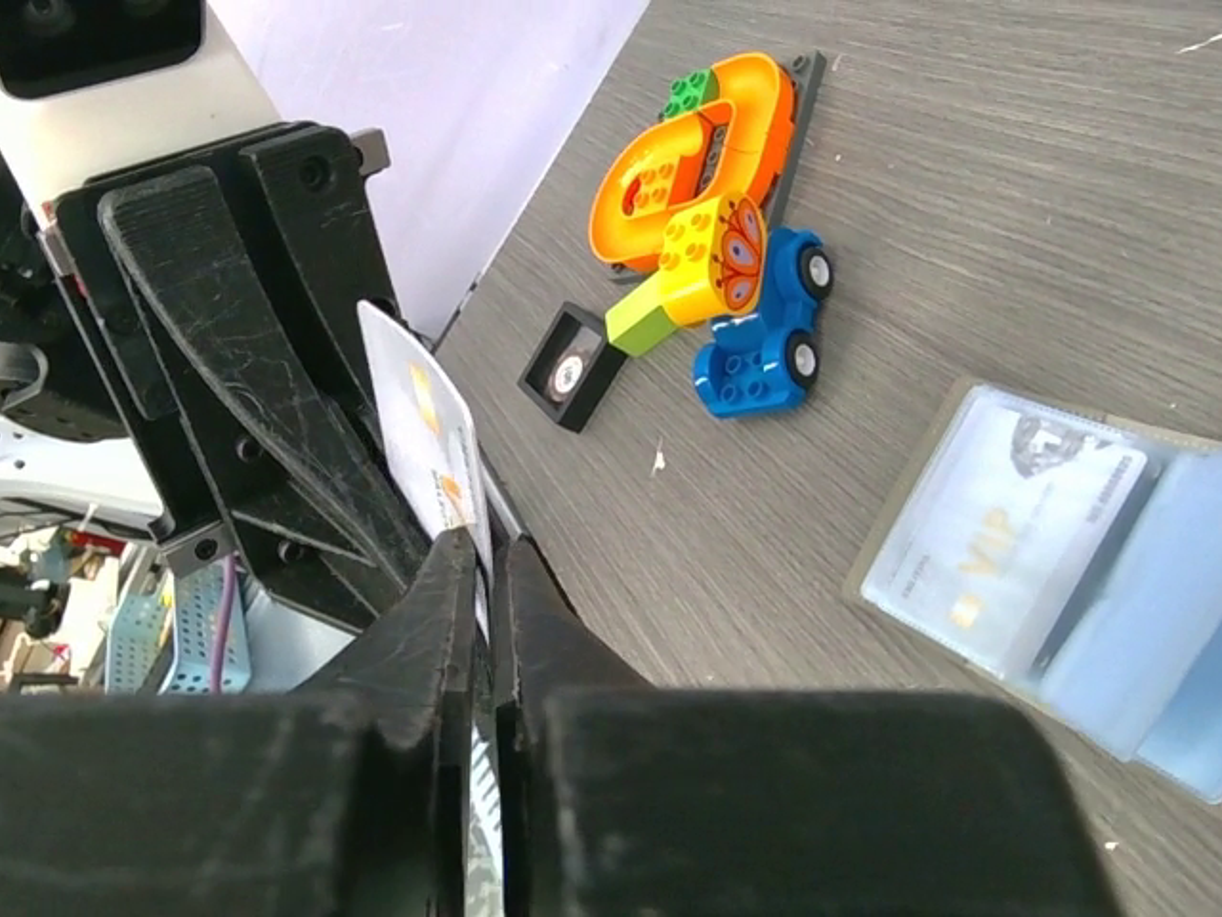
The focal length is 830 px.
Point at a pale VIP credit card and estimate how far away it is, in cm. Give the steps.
Location: (1032, 476)
Edge pixels: (938, 638), (1066, 415)
Span in pixels = sqrt((1066 - 938)**2 + (638 - 415)**2) = 257 px
True span ~ 9.2 cm
Distance from the camera = focal length * true span / span in pixels = 830 * 9.2 / 257 = 29.7 cm
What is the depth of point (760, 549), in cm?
40.0
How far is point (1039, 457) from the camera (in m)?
0.294
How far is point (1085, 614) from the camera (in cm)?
26.9
